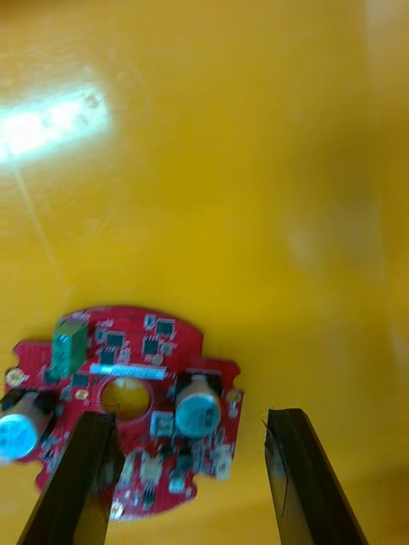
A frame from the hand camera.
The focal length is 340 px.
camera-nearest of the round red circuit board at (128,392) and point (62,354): point (62,354)
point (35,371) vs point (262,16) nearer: point (262,16)
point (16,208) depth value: 4.4 in
